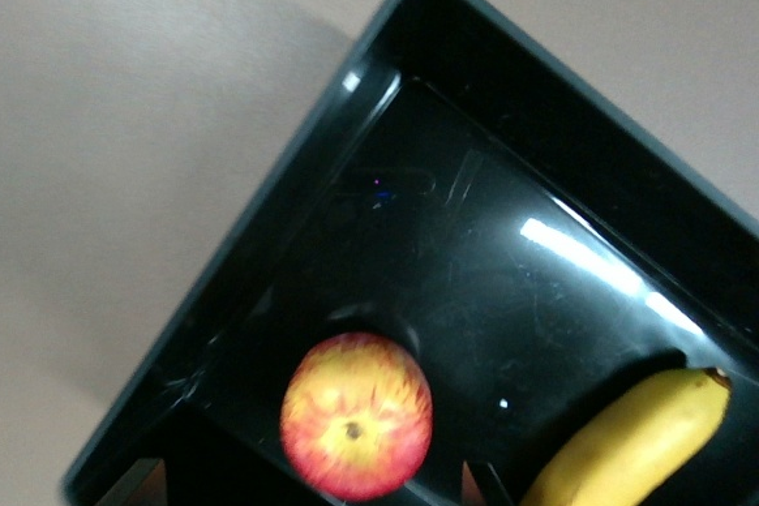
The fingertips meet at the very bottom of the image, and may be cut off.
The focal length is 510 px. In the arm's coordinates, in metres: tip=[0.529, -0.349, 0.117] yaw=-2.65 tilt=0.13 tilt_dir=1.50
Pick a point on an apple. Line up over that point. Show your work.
Apple: at (357, 399)
Spot straight below the gripper: (332, 411)
Offset right in the picture ≈ 0.011 m
Offset up in the picture ≈ 0.006 m
Picture right, in the arm's axes = (cos(yaw), sin(yaw)) = (cos(-2.65), sin(-2.65)) = (-0.882, -0.472)
Picture up, in the arm's axes = (-sin(yaw), cos(yaw)) = (0.472, -0.882)
Move = offset right × picture right + offset up × picture up = 0.011 × (-0.882, -0.472) + 0.006 × (0.472, -0.882) = (-0.007, -0.010) m
Goal = tip + move = (0.529, -0.349) + (-0.007, -0.010) = (0.522, -0.359) m
Distance to move = √((-0.007)² + (-0.010)²) = 0.012 m
Lined up to begin with (within 0.02 m)? 0.012 < 0.02, so yes
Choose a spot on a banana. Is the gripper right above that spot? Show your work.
Banana: at (647, 434)
Spot straight below the gripper: (332, 411)
Offset right in the picture ≈ 0.151 m
Offset up in the picture ≈ -0.024 m
Picture right, in the arm's axes = (cos(yaw), sin(yaw)) = (cos(-2.65), sin(-2.65)) = (-0.882, -0.472)
Picture up, in the arm's axes = (-sin(yaw), cos(yaw)) = (0.472, -0.882)
Move = offset right × picture right + offset up × picture up = 0.151 × (-0.882, -0.472) + (-0.024) × (0.472, -0.882) = (-0.145, -0.050) m
Goal = tip + move = (0.529, -0.349) + (-0.145, -0.050) = (0.384, -0.399) m
Distance to move = √((-0.145)² + (-0.050)²) = 0.153 m
Lined up (within 0.02 m)? 0.153 ≥ 0.02, so no
